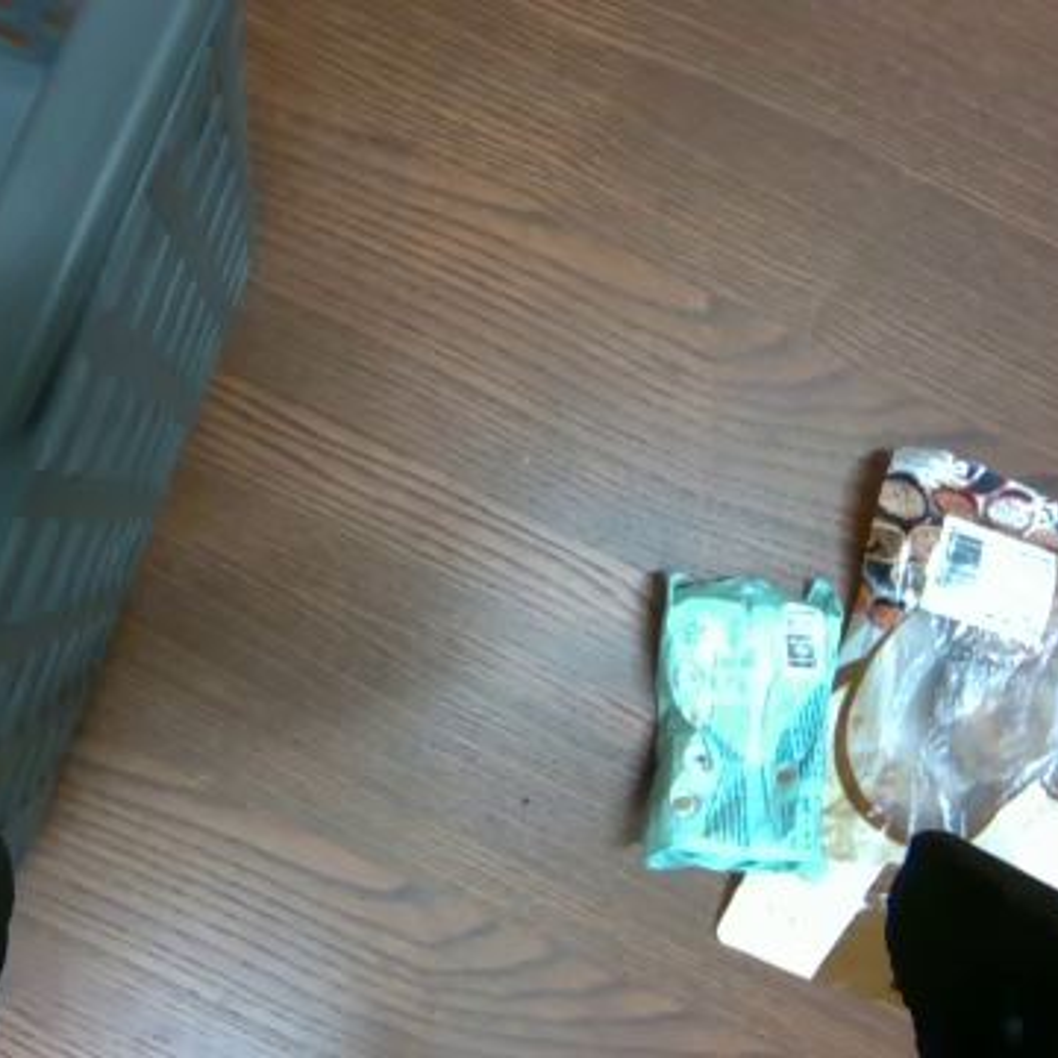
The estimated width of the teal packet is 68 millimetres.
The range from the camera to the teal packet is 389 millimetres.
The longest side of the teal packet is approximately 115 millimetres.
